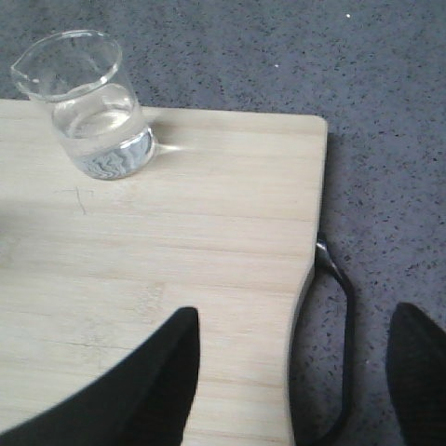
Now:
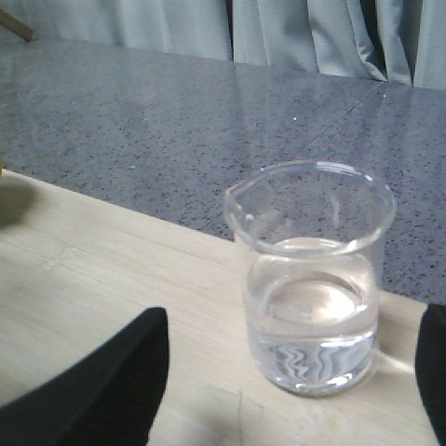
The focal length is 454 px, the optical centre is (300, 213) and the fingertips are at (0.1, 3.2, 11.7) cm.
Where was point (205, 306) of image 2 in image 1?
[36, 149]
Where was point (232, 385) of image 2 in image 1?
[70, 186]
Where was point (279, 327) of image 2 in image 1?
[86, 145]
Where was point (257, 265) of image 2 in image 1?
[56, 111]
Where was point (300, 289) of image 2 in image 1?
[94, 119]
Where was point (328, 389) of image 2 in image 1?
[129, 171]
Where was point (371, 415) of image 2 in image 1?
[156, 177]
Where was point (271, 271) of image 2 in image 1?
[67, 112]
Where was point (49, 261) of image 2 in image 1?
out of view
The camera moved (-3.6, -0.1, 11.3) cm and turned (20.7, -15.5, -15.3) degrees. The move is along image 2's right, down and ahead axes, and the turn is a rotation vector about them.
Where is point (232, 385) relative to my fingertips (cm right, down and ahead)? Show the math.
Match in image 1: (70, 186)
Lens distortion: small
Corrected for the turn = (70, 186) rotated by (-20.7, 15.5, 15.3) degrees = (198, 307)
Parallax in y = 307 − 385 = -78 px
Pixels from centre = 307 − 213 = 94 px
Depth = (focal length × move down − pixels from centre × move ahead) ÷ parallax = (454 × (-0.1) − 94 × 11.3) ÷ (-78) = (-45.4 − 1062.2) ÷ (-78) = -1107.6 ÷ (-78) = 14.2 cm
Right of the camera = (x − centre x) × depth ÷ focal length = (232 − 300) × 14.2 ÷ 454 = -2.1 cm
Down from the camera = (y − centre y) × depth ÷ focal length = (385 − 213) × 14.2 ÷ 454 = 5.4 cm
From the fingertips = (right, down, depth) − fingertips = (-2.1, 5.4, 14.2) − (0.1, 3.2, 11.7) = (-2.2, 2.2, 2.5) cm
Is that point where the fingertips would close? no
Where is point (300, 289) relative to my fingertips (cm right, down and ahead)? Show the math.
Match in image 1: (94, 119)
Lens distortion: small
Corrected for the turn = (94, 119) rotated by (-20.7, 15.5, 15.3) degrees = (239, 254)
Parallax in x = 239 − 300 = -61 px
Pixels from centre = 239 − 300 = -61 px
Depth = (focal length × move right − pixels from centre × move ahead) ÷ parallax = (454 × (-3.6) − (-61) × 11.3) ÷ (-61) = (-1634.4 − (-689.3)) ÷ (-61) = -945.1 ÷ (-61) = 15.5 cm
Right of the camera = (x − centre x) × depth ÷ focal length = (300 − 300) × 15.5 ÷ 454 = 0.0 cm
Down from the camera = (y − centre y) × depth ÷ focal length = (289 − 213) × 15.5 ÷ 454 = 2.6 cm
From the fingertips = (right, down, depth) − fingertips = (0.0, 2.6, 15.5) − (0.1, 3.2, 11.7) = (-0.1, -0.6, 3.8) cm
Is that point where the fingertips would close? no
